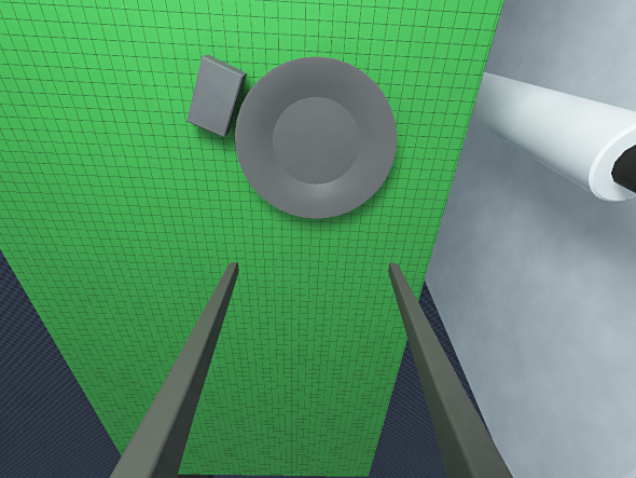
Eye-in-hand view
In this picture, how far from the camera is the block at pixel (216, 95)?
Relative to the camera, the block at pixel (216, 95) sits at a depth of 11.9 inches.

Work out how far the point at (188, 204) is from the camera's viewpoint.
The z-distance from the camera to the point at (188, 204) is 15.3 inches.

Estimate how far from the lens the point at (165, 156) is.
Relative to the camera, the point at (165, 156) sits at a depth of 14.1 inches.

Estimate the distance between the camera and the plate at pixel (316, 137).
The range from the camera to the plate at pixel (316, 137) is 13.5 inches.

